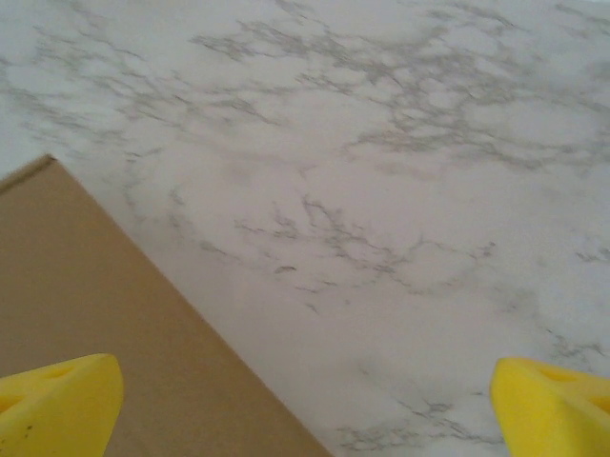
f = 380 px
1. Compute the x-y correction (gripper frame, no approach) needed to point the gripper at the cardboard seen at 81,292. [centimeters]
left 12.0 centimeters / down 4.0 centimeters
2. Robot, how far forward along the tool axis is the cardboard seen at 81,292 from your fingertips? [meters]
0.094 meters
